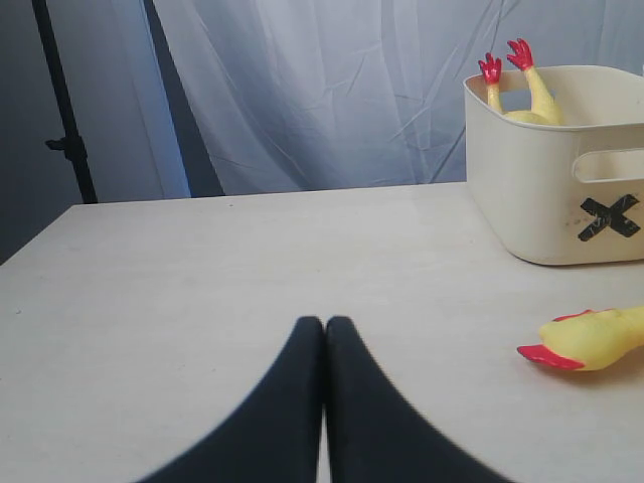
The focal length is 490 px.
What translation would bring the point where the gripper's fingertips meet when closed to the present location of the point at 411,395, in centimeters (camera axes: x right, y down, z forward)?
(6.5, 10.1, 25.4)

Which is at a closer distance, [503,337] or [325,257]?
[503,337]

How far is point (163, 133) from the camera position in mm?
1056

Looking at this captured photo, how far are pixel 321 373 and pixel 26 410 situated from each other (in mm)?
403

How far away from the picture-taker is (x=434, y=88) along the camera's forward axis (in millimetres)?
798

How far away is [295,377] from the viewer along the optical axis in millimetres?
87

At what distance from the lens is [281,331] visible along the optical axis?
45.2cm

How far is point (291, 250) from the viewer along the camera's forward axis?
1.902 ft

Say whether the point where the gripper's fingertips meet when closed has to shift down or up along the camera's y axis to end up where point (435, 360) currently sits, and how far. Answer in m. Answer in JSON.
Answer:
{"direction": "down", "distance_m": 0.082}

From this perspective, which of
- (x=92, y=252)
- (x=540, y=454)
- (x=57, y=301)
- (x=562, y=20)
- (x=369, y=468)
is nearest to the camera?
(x=369, y=468)

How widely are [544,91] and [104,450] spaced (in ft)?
1.818

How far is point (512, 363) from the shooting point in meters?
0.392

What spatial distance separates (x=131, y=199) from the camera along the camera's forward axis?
3.659 ft

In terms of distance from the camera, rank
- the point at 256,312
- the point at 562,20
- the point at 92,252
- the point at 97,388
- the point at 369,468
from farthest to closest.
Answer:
the point at 562,20 → the point at 92,252 → the point at 256,312 → the point at 97,388 → the point at 369,468

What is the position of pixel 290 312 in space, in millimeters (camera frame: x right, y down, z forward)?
(-30, 90, 476)

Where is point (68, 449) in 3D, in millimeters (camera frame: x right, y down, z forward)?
(-182, 166, 360)

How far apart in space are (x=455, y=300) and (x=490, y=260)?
83mm

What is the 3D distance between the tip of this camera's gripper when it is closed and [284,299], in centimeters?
38.0

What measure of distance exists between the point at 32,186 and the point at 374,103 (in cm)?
70.9

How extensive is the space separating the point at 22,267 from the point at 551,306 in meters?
0.592

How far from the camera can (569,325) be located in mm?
375

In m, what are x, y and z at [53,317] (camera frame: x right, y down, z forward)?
(-0.271, 0.100, 0.507)

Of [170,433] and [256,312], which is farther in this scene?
[256,312]

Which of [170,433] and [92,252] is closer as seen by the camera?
[170,433]

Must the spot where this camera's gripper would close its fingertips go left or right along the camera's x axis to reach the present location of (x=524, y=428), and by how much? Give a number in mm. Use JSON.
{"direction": "right", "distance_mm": 136}

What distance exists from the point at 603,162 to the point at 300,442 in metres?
0.661

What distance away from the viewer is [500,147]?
0.493 m
